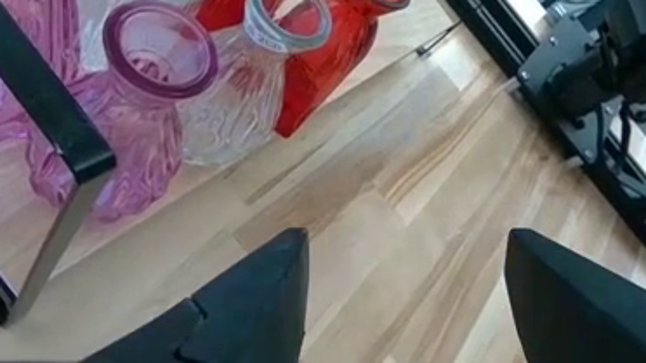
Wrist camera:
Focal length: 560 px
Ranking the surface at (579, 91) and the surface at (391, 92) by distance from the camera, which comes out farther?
the surface at (579, 91)
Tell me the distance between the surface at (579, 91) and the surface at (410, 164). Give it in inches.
9.1 inches
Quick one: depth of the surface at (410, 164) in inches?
18.0 inches
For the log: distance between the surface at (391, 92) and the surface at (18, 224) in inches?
12.4 inches
